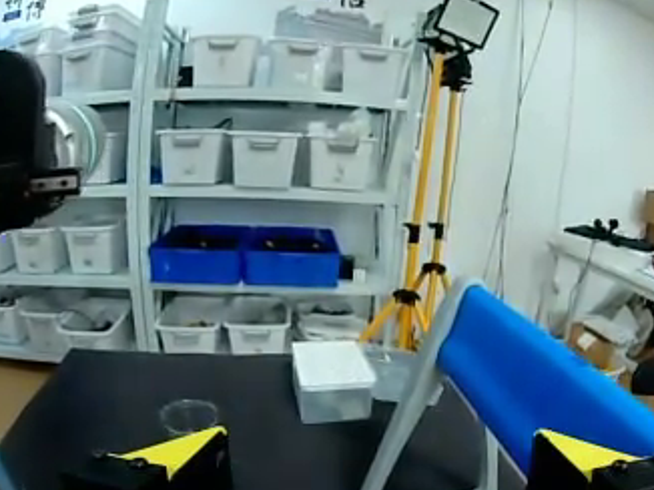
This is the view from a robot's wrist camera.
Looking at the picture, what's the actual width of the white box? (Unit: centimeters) Roughly 11.3 cm.
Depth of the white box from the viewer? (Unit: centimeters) Roughly 55.5 cm.
